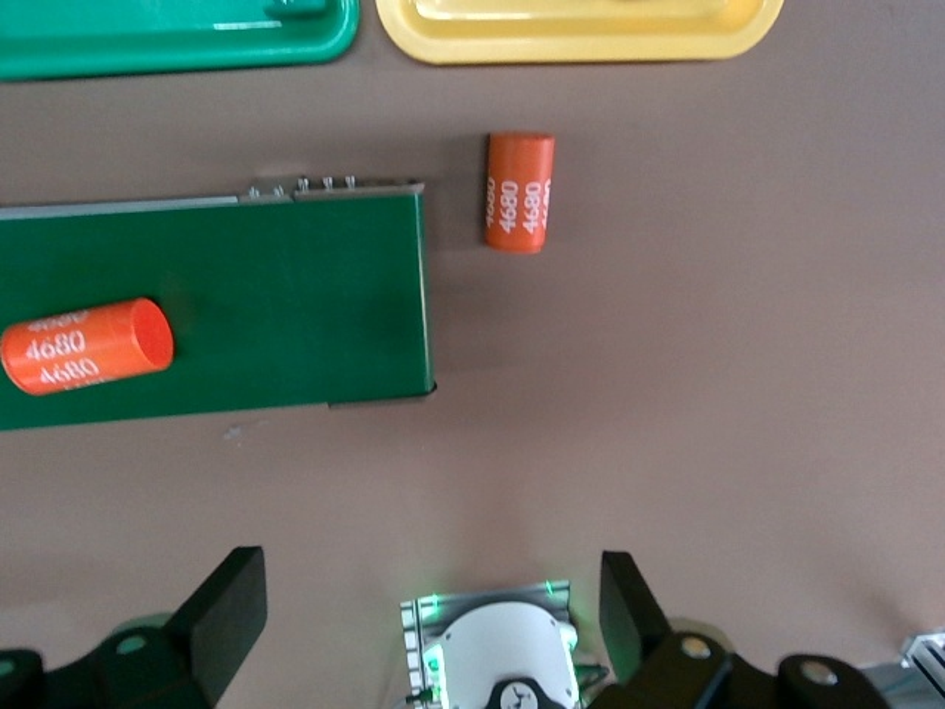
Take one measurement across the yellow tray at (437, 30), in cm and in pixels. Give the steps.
Real span ≈ 25.0 cm
Edge pixels: (387, 31), (767, 31)
Span in the image = 767 - 387 = 380 px
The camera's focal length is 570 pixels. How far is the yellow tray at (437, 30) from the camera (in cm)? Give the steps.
Depth = focal length × real span / span in the image = 570 × 25.0 / 380 = 37.5 cm
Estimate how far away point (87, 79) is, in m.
0.367
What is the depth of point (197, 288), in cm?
37.3
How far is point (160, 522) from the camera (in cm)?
54.8
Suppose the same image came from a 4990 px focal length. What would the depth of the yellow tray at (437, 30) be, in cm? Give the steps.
Depth = focal length × real span / span in the image = 4990 × 25.0 / 380 = 328.3 cm
